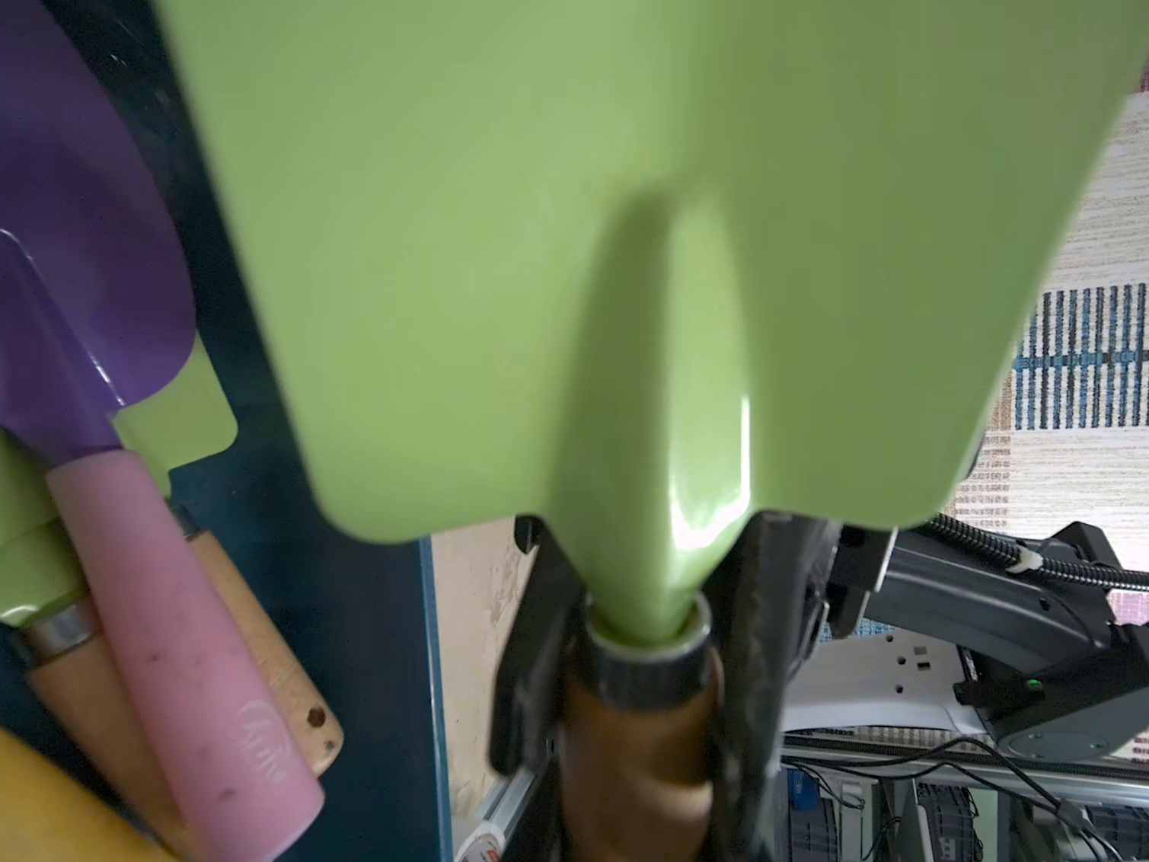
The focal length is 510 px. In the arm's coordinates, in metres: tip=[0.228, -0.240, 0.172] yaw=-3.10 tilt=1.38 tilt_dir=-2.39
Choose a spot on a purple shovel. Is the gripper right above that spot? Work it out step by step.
Purple shovel: at (52, 237)
Where the gripper would land: (188, 697)
Error right in the image ≈ -0.027 m
Error up in the image ≈ 0.105 m
Image right, in the arm's axes = (cos(yaw), sin(yaw)) = (cos(-3.10), sin(-3.10)) = (-0.999, -0.042)
Image up, in the arm's axes = (-sin(yaw), cos(yaw)) = (0.042, -0.999)
Move = error right × image right + error up × image up = -0.027 × (-0.999, -0.042) + 0.105 × (0.042, -0.999) = (0.031, -0.104) m
Goal = tip + move = (0.228, -0.240) + (0.031, -0.104) = (0.259, -0.344) m
Length of the move = √(0.031² + (-0.104)²) = 0.109 m
Lined up (within 0.02 m)? 0.109 ≥ 0.02, so no
